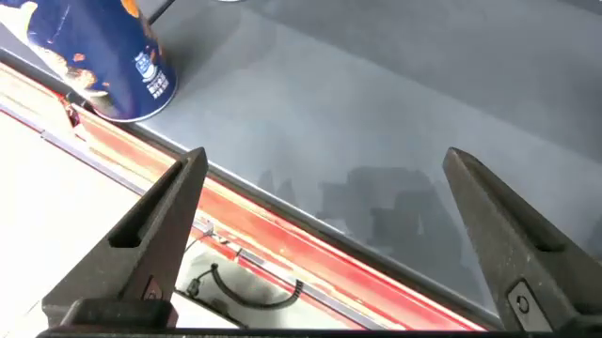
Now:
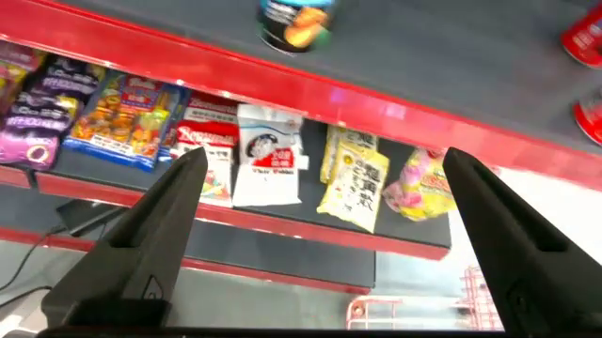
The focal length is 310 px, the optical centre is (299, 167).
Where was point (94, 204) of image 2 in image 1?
hidden
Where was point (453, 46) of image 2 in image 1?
out of view
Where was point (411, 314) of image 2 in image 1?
out of view
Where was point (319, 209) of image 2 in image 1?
out of view
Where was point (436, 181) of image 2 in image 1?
out of view
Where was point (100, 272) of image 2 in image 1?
on the gripper
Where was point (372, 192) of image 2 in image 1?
out of view
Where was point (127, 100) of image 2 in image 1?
hidden
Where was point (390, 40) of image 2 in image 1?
out of view
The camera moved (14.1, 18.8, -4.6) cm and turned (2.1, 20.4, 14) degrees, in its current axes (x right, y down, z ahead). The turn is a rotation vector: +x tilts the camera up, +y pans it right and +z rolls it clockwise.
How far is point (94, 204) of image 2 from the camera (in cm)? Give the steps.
In image 1: hidden, so can't triangulate
Depth ≈ 89.7 cm
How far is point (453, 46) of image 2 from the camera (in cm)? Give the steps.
In image 1: out of view, so can't triangulate
Depth ≈ 35.1 cm
